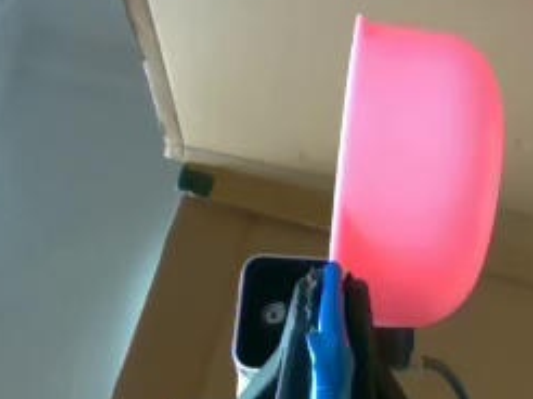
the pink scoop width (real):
4 cm
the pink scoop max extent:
7 cm
